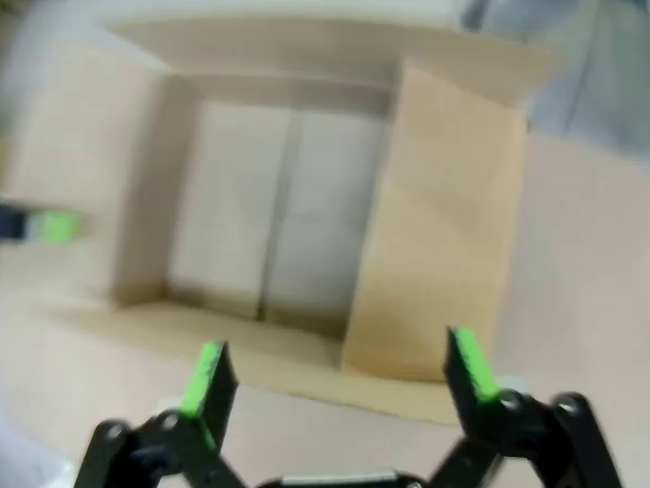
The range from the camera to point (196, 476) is 7.4 centimeters.
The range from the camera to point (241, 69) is 34.0 centimeters.
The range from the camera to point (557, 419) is 8.1 centimeters.
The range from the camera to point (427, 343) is 28.6 centimeters.
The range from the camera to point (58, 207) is 33.0 centimeters.
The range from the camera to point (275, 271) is 43.1 centimeters.
